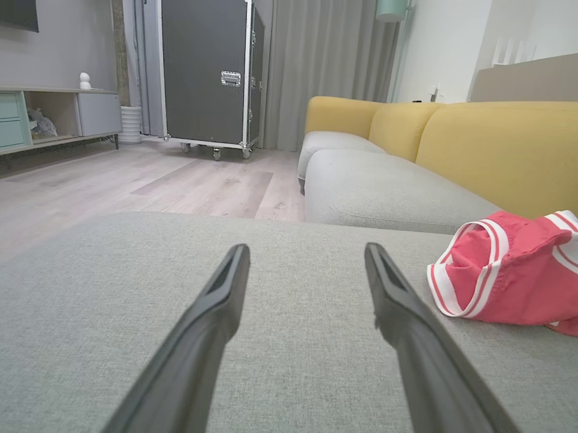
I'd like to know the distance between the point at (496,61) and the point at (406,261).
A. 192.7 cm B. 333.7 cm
A.
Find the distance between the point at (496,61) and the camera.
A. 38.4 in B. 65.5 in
B.
